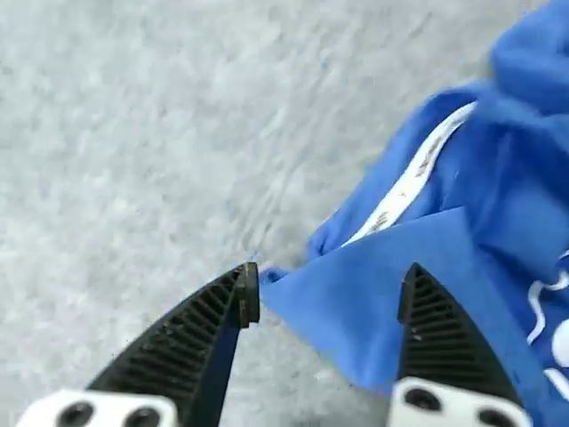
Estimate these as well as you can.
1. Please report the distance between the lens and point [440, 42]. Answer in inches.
Roughly 7.8in.
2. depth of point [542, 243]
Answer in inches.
Roughly 7.1in.
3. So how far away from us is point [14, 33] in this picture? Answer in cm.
Roughly 21.8cm.
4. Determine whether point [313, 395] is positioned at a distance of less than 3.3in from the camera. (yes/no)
No.
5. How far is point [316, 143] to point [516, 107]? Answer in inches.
Roughly 3.6in.
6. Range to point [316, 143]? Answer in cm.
Roughly 20.3cm.
